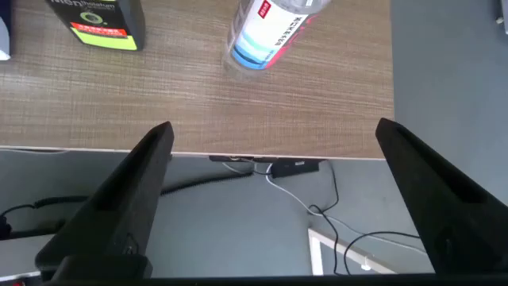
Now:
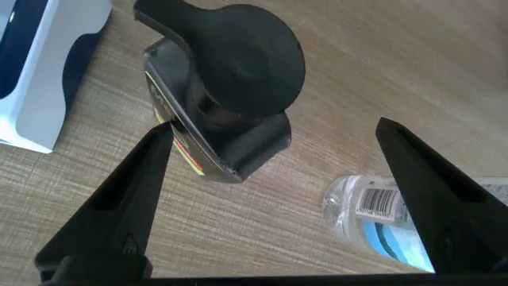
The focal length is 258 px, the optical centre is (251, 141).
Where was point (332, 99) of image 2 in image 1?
out of view
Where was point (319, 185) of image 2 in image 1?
[213, 46]
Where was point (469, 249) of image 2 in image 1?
on the gripper
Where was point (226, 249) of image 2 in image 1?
[153, 100]
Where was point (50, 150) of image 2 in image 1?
[8, 56]
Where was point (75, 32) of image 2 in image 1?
out of view
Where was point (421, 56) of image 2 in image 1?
out of view
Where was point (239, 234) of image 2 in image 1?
[160, 89]
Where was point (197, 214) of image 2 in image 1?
[125, 81]
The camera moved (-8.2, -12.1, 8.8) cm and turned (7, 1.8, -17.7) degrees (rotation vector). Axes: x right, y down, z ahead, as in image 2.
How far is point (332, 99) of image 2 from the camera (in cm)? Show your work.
In image 1: out of view, so can't triangulate
Depth ≈ 23.6 cm
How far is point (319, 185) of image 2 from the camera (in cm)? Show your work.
In image 1: (213, 46)
Lens distortion: small
With the camera's turn undone = (213, 46) rotated by (-7, -1.8, 17.7) degrees = (231, 72)
Shift in y = 72 - 185 = -113 px
Pixels from centre = 72 - 141 = -69 px
Depth = (focal length · move down - pixels from centre · move ahead) / shift = (258 · (-12.1) - (-69) · 8.8) / (-113) = (-3121.8 - (-607.2)) / (-113) = -2514.6 / (-113) = 22.3 cm
